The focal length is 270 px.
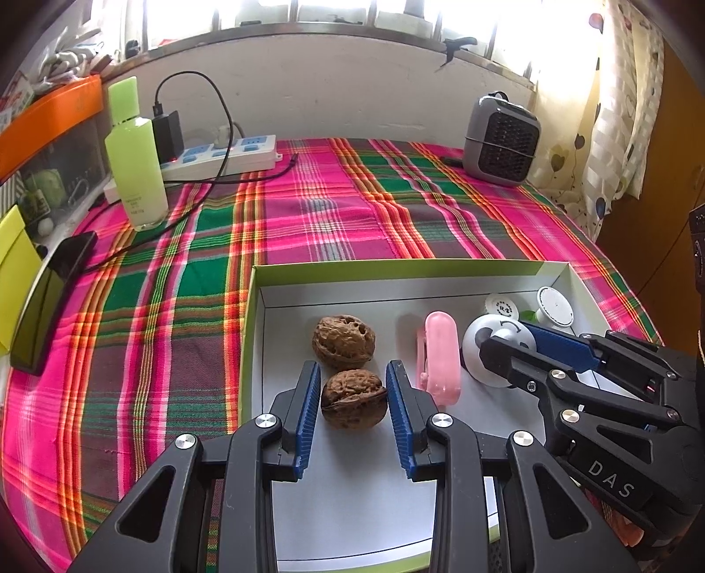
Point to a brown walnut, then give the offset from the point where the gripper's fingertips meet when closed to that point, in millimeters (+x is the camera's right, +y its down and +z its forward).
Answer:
(354, 399), offset (1, 7, -23)

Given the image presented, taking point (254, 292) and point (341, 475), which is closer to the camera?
point (341, 475)

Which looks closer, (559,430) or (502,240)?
(559,430)

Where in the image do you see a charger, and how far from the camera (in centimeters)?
[168, 137], 23.6 centimeters

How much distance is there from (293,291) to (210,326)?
0.057 m

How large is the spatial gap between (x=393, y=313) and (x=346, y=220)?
0.104 m

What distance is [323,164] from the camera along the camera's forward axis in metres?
0.314

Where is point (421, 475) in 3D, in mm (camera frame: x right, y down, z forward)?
(20, 51, 65)

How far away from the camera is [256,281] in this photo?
0.455 feet

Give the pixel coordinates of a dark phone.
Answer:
[49, 304]

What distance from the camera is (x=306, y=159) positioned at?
0.321 meters

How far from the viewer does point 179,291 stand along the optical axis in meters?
0.163

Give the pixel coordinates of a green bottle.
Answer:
[135, 154]

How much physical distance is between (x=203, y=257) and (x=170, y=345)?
0.259 ft

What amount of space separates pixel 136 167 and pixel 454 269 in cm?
27.4

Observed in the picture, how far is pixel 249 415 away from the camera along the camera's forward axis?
9.7cm

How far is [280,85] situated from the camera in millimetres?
358

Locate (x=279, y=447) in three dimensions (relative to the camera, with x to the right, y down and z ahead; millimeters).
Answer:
(-22, 44, 71)

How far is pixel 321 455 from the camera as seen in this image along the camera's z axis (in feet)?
0.366

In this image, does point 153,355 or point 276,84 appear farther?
point 276,84

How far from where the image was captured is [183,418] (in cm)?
11.2
